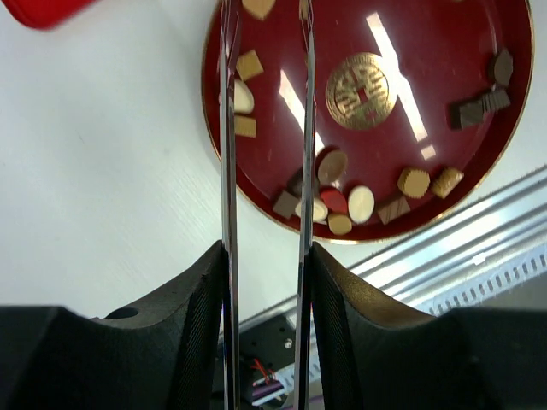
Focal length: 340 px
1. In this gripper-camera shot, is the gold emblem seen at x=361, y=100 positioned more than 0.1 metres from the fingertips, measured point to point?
Yes.
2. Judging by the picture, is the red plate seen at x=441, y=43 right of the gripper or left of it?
Right.
